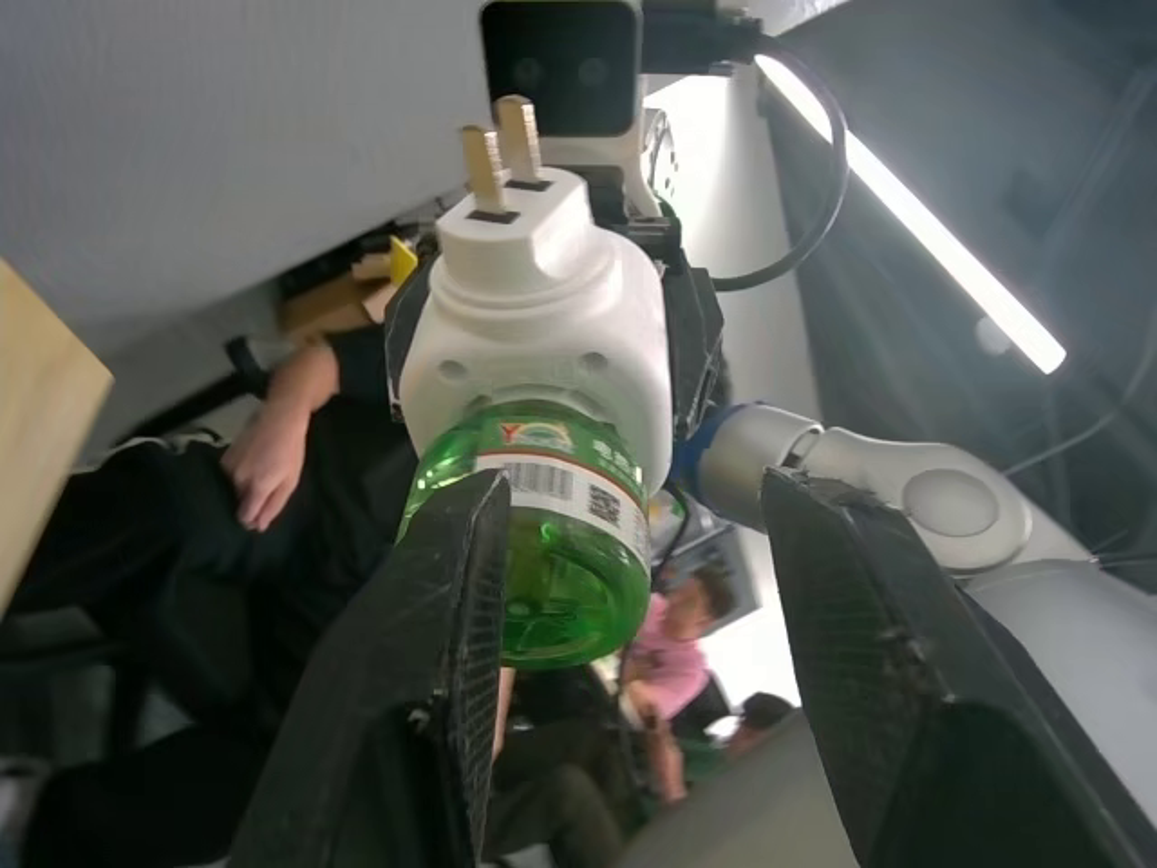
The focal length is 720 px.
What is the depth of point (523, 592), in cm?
10.7
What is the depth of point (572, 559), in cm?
10.4
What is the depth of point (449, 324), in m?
0.122
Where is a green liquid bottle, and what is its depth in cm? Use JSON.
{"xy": [581, 550], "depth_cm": 10.4}
